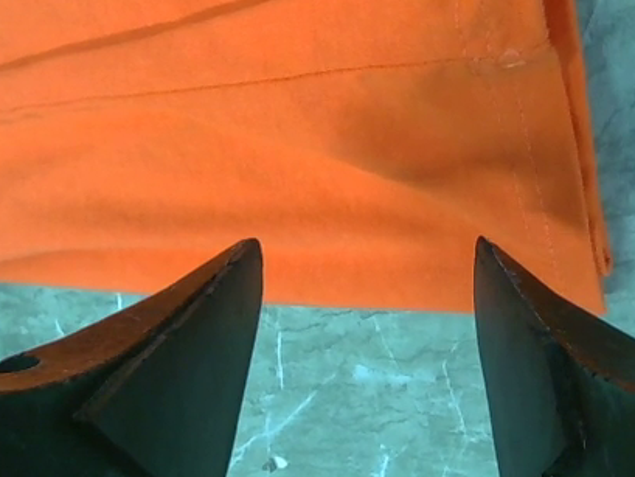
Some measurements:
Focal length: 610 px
* **range to the orange cloth at (176, 34) from gripper tips:** 9.2 centimetres.
